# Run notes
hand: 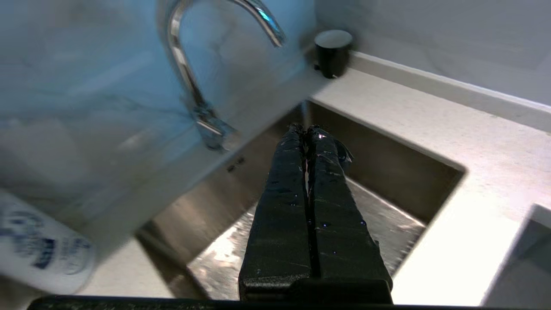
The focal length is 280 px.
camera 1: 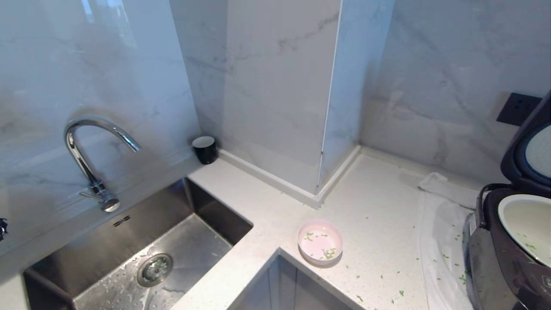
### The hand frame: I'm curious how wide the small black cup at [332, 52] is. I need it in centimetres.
~8.4 cm.

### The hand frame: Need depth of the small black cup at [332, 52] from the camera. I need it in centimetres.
~67.8 cm.

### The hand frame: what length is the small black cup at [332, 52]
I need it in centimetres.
~11.8 cm.

